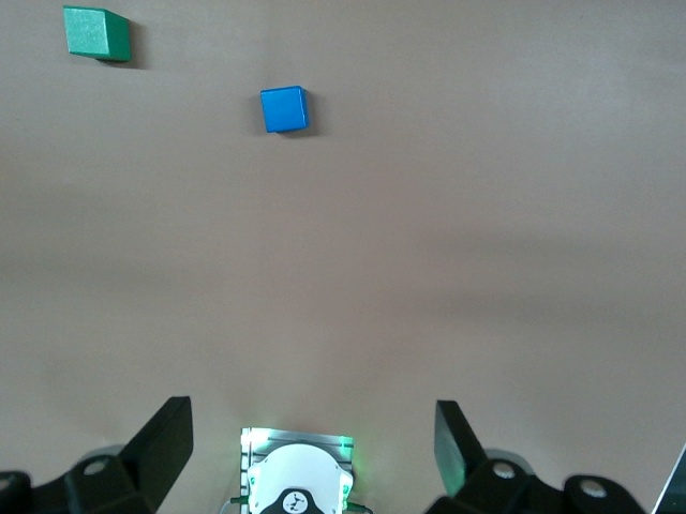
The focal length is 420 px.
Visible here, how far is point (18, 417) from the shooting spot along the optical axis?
0.717 m

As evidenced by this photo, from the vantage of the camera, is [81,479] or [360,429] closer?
[81,479]

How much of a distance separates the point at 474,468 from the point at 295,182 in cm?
50.8

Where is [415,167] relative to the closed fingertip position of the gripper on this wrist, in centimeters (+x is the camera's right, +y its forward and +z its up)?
(10.7, 40.8, 18.6)

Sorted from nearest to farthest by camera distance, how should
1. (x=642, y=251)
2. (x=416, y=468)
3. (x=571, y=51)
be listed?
(x=571, y=51) → (x=642, y=251) → (x=416, y=468)

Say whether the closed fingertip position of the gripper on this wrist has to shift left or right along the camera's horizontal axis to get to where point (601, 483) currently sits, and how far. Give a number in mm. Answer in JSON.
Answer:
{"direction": "right", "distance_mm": 71}

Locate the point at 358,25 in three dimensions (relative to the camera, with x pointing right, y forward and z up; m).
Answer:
(0.016, 0.516, 0.293)

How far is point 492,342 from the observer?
2.161 ft

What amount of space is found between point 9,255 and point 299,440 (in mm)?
548

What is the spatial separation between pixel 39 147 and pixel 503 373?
771 mm

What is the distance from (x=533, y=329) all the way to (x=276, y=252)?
41.8 cm

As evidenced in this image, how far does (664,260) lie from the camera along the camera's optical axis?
0.611 m

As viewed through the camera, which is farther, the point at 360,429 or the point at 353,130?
the point at 360,429

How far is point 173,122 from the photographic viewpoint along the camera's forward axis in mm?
556

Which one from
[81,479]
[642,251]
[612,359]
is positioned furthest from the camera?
[612,359]

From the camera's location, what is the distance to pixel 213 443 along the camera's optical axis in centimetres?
73.1

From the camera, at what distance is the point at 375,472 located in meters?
0.749

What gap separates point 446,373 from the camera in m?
0.678

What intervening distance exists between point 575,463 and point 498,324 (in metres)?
0.325

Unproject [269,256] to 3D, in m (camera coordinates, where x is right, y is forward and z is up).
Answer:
(-0.113, 0.617, 0.003)

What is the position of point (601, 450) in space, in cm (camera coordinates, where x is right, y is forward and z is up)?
(45.3, 72.6, -33.9)

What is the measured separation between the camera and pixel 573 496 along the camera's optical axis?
9.4 cm

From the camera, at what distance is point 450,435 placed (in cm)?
12.6

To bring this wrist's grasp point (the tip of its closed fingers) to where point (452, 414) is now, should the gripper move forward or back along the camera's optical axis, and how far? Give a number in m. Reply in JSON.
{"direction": "back", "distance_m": 0.031}

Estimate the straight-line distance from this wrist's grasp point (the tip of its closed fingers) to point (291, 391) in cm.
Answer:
55.9

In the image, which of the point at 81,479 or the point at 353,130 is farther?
the point at 353,130

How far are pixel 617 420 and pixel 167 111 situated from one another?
864 millimetres
